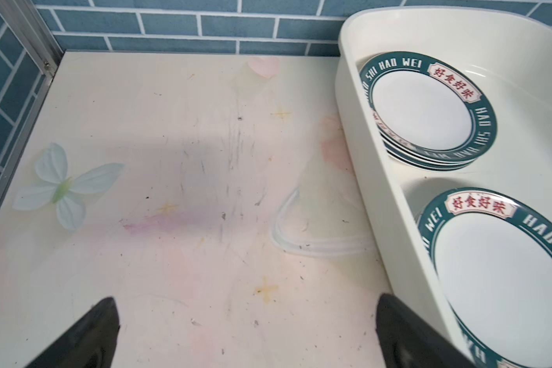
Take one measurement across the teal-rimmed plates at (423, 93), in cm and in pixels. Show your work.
Real size: about 18.0 cm
Opposite edges: (405, 51), (455, 165)
Apparent size = sqrt((455 - 405)^2 + (165 - 51)^2) = 124 px
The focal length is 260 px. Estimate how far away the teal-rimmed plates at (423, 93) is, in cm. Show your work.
Distance = focal length * real size / apparent size = 260 * 18.0 / 124 = 37.7 cm
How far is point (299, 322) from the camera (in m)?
0.25
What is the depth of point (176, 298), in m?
0.26
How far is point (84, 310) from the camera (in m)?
0.25
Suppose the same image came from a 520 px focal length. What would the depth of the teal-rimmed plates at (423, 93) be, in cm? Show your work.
Distance = focal length * real size / apparent size = 520 * 18.0 / 124 = 75.5 cm
